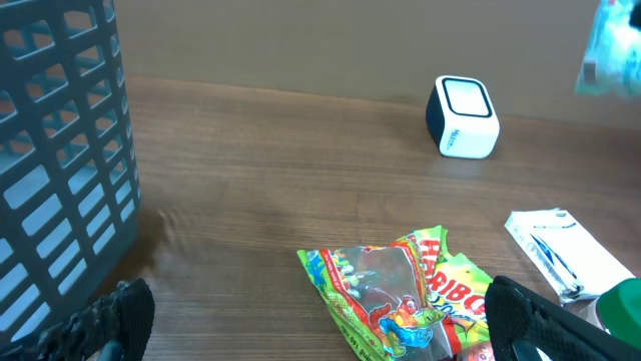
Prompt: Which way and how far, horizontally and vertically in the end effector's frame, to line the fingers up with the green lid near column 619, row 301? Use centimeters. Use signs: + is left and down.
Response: -22.9, 11.9

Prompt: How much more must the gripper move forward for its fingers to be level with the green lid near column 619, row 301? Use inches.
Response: 4.4

